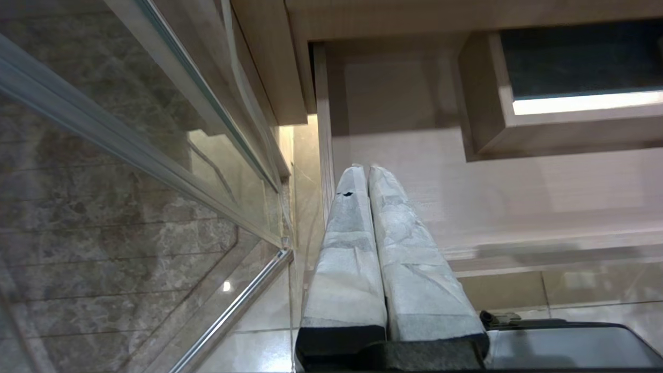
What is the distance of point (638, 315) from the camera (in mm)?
753

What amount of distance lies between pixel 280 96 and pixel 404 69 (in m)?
0.231

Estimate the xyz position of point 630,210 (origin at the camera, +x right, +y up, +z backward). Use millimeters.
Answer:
(495, -39, -566)

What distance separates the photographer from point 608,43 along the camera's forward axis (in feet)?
2.217

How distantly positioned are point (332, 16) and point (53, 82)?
0.329 metres

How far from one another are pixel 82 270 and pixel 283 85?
2.076 feet

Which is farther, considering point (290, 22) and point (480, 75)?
point (480, 75)

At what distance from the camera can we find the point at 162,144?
0.929 feet

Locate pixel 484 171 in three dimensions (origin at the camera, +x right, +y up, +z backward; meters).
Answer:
(0.258, 0.024, -0.584)

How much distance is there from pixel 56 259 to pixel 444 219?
33.11 inches

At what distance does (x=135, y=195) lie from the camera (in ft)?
2.706

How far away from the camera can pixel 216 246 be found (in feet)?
2.586

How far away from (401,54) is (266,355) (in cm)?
66.9

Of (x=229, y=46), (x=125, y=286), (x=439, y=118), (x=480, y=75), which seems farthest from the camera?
(x=125, y=286)

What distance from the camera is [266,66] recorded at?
19.63 inches

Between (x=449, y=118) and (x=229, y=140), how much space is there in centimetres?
37.6

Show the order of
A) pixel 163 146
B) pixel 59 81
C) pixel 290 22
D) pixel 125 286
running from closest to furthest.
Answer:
1. pixel 59 81
2. pixel 163 146
3. pixel 290 22
4. pixel 125 286

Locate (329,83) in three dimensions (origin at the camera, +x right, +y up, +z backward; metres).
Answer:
(-0.003, 0.183, -0.625)

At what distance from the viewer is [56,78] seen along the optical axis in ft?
0.592

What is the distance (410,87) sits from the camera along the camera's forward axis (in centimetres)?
62.2

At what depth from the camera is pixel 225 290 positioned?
757mm

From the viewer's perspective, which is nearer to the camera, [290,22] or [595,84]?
[290,22]

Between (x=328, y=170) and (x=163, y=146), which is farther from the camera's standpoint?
(x=328, y=170)
